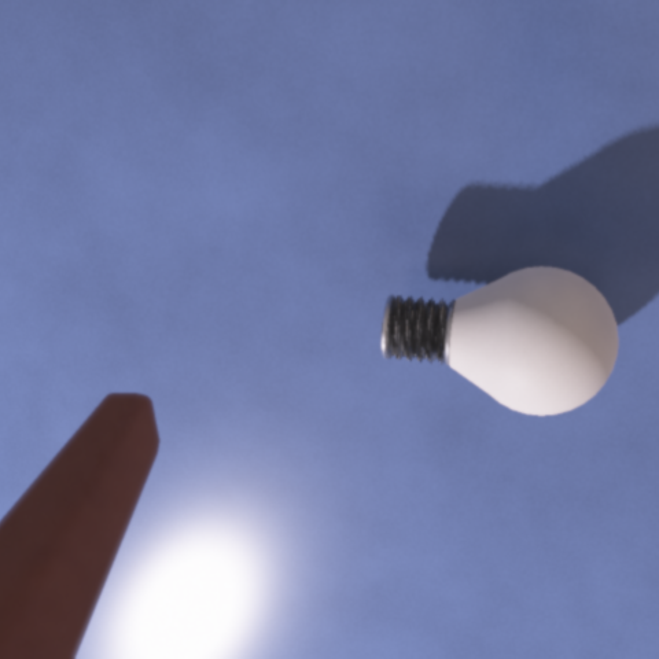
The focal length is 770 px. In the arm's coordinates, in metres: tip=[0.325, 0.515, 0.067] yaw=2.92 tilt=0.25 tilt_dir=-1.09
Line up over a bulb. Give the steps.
Bulb: at (514, 338)
Spot straight below the gripper: (492, 310)
Gap right in the picture ≈ 0.005 m
Gap up in the picture ≈ -0.004 m
Picture right, in the arm's axes = (cos(yaw), sin(yaw)) = (cos(2.92), sin(2.92)) = (-0.976, 0.220)
Picture up, in the arm's axes = (-sin(yaw), cos(yaw)) = (-0.220, -0.976)
Move = gap right * picture right + gap up * picture up = 0.005 * (-0.976, 0.220) + (-0.004) * (-0.220, -0.976) = (-0.004, 0.005) m
Goal = tip + move = (0.325, 0.515) + (-0.004, 0.005) = (0.321, 0.520) m
Length of the move = sqrt((-0.004)^2 + 0.005^2) = 0.006 m
Lined up already (within 0.02 m)? 0.006 < 0.02, so yes
